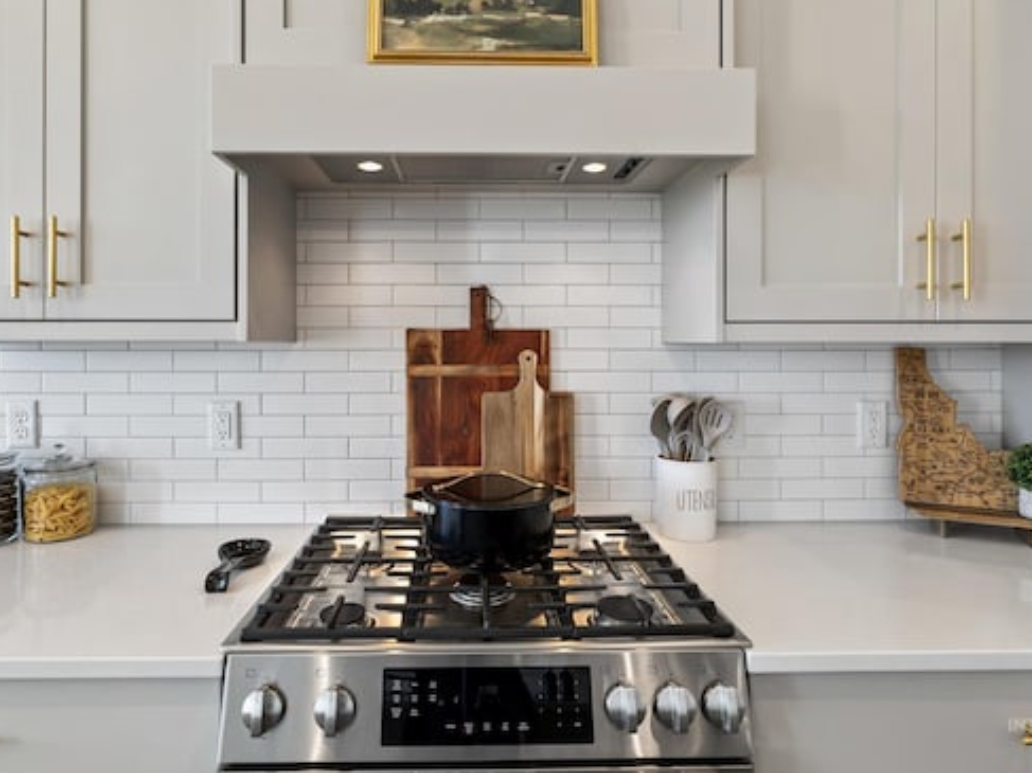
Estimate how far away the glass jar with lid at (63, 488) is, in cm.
164.5
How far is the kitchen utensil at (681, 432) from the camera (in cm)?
169.6
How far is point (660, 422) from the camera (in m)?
1.728
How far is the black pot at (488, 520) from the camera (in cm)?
124.4
